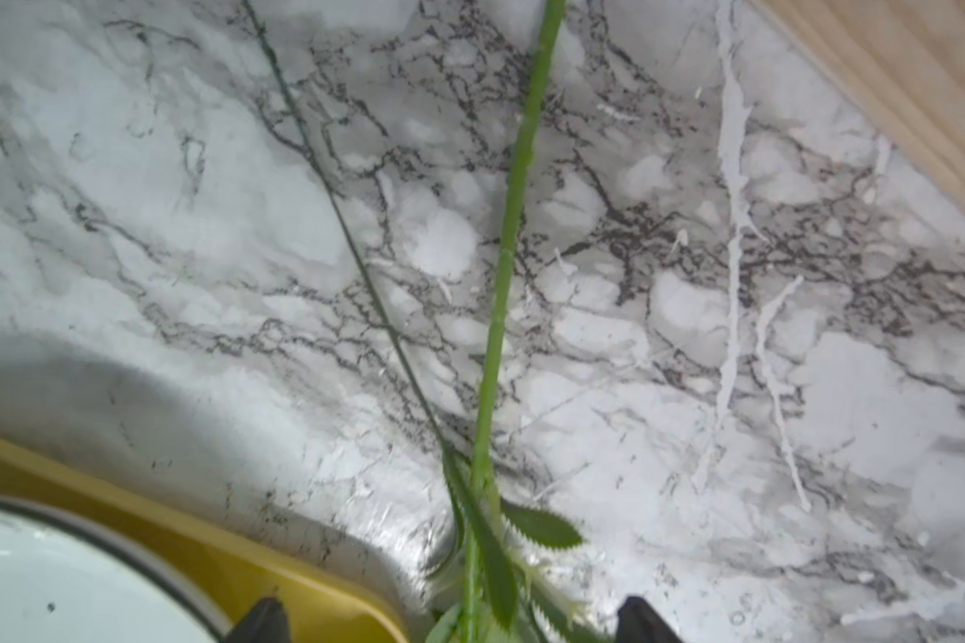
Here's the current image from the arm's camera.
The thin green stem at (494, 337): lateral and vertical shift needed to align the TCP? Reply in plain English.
Lining up the fingers on the thin green stem at (494, 337) means moving them 1.7 centimetres to the right and 1.3 centimetres up.
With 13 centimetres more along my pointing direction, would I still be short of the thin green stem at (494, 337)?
no
